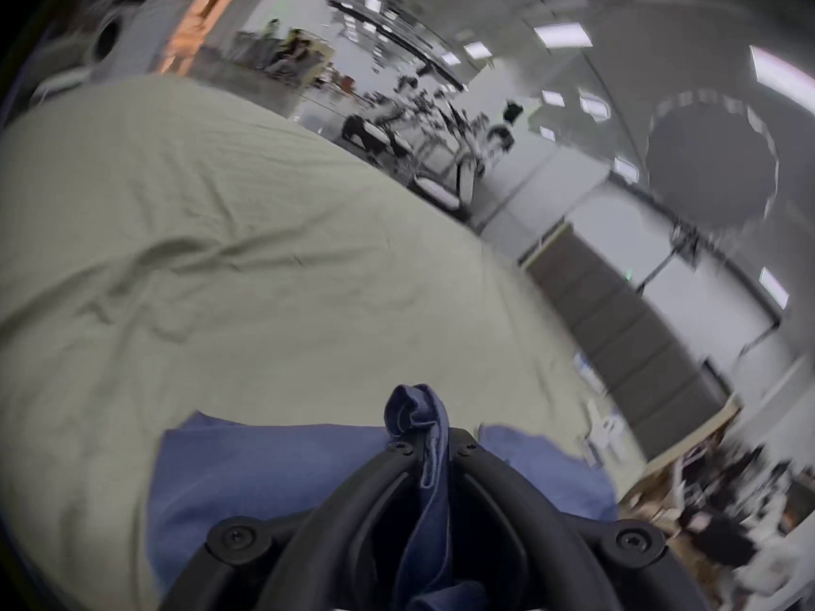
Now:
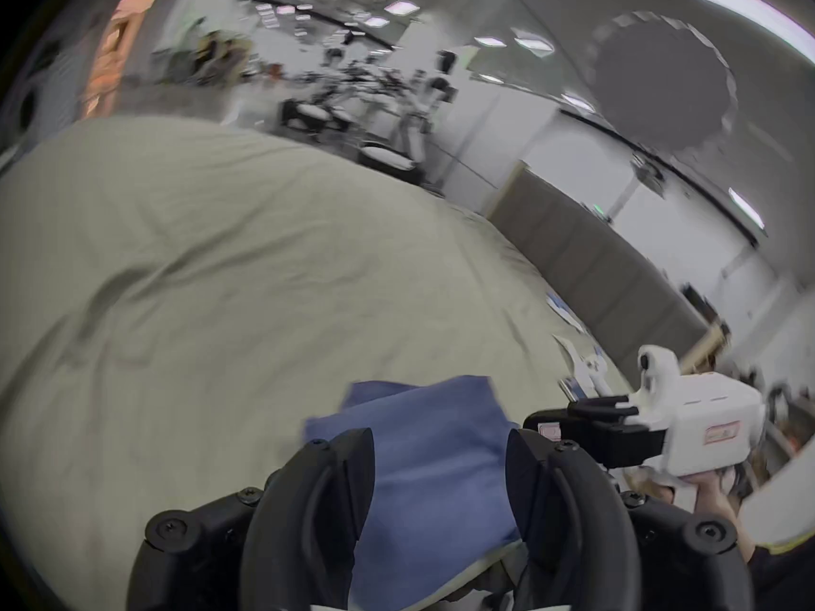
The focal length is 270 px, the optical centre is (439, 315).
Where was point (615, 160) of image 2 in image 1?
[654, 230]
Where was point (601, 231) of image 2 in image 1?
[634, 297]
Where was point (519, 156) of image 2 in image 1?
[564, 213]
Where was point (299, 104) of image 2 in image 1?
[364, 122]
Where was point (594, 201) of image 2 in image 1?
[628, 267]
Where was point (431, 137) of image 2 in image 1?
[482, 181]
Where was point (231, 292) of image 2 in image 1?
[287, 289]
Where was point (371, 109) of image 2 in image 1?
[430, 142]
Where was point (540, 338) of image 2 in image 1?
[564, 396]
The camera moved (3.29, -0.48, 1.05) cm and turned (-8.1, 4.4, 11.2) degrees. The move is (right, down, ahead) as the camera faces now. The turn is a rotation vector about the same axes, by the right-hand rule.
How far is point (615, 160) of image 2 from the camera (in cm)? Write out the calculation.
In image 1: (654, 230)
Lens distortion: too large to triangulate
Depth by eye ≈ 545.5 cm
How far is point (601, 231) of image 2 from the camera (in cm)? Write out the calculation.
In image 1: (634, 297)
Lens distortion: too large to triangulate
Depth by eye ≈ 91.7 cm
